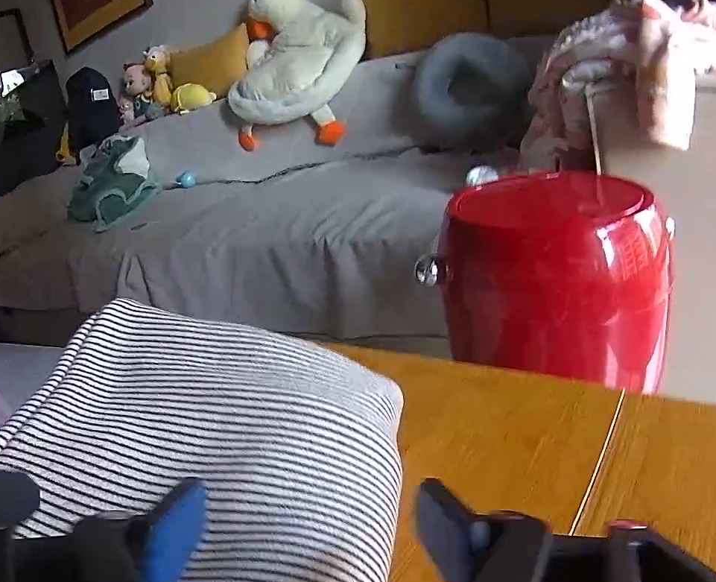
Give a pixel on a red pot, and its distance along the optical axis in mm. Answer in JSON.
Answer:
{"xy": [555, 279], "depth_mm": 488}

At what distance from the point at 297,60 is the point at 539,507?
1.59 meters

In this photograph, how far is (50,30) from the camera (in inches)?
92.46

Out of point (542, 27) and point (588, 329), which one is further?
point (542, 27)

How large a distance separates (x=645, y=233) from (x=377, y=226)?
21.97 inches

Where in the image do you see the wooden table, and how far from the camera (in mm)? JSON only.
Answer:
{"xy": [711, 495], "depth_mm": 201}

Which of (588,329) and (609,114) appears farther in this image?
(609,114)

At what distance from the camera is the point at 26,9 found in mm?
2352

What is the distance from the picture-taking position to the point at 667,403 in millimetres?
266

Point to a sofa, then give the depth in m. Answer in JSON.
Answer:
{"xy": [227, 234], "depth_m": 1.196}

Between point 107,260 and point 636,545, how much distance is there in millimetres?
1519

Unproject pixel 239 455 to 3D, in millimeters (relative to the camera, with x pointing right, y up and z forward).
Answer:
(-43, -59, 192)

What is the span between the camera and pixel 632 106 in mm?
653

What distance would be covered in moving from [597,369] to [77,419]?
470mm

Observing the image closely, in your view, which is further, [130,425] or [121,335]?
[121,335]

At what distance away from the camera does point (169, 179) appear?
2.00 meters

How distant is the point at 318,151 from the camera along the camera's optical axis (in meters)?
1.64

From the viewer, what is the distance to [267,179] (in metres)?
1.67

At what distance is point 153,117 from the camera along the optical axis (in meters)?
2.06

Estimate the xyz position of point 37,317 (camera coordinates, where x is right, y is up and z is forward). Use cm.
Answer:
(-111.0, -6.9, 171.1)
